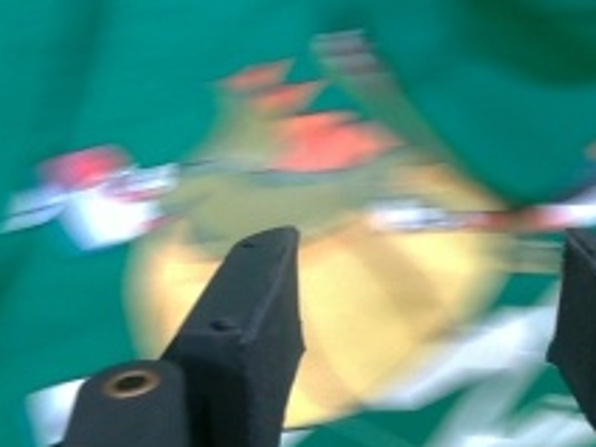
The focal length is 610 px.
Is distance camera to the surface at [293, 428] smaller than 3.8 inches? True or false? False
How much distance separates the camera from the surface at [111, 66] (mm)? 201 millimetres
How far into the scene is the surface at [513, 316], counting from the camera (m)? 0.163 metres
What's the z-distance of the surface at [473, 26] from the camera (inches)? 8.1 inches
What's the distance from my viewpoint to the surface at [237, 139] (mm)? 189 millimetres
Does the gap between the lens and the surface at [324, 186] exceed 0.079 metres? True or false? True
